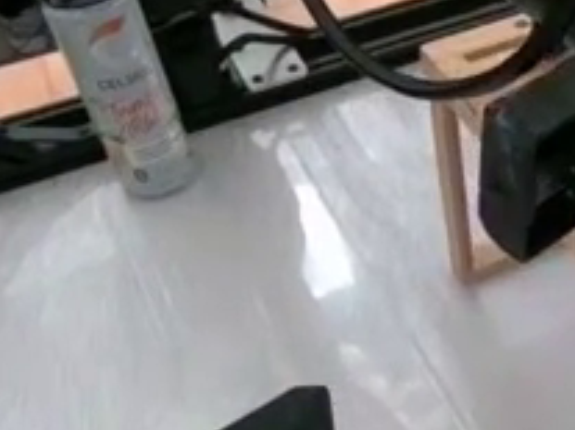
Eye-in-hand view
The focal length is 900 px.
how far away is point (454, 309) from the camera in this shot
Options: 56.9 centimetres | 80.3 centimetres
56.9 centimetres
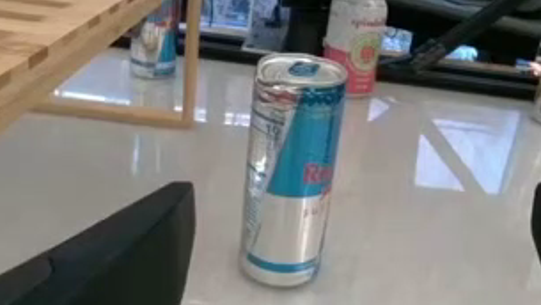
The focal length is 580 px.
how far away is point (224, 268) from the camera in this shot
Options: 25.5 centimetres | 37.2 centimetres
37.2 centimetres
